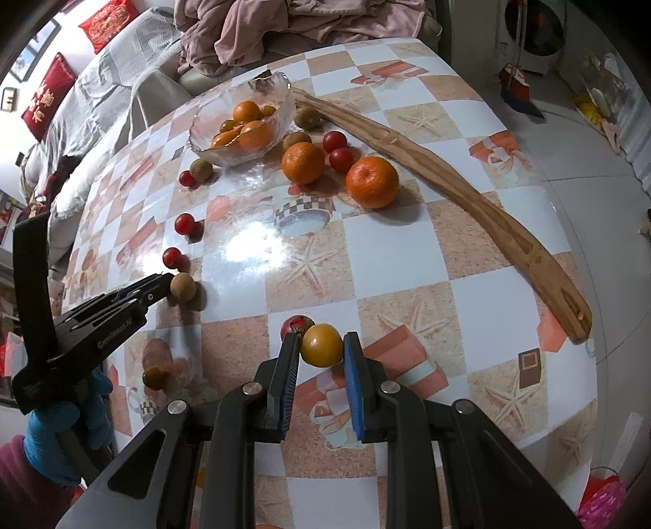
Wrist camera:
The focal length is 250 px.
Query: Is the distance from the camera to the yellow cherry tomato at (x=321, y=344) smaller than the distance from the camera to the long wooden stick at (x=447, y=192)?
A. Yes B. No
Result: A.
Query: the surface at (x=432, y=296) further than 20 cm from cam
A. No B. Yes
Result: A.
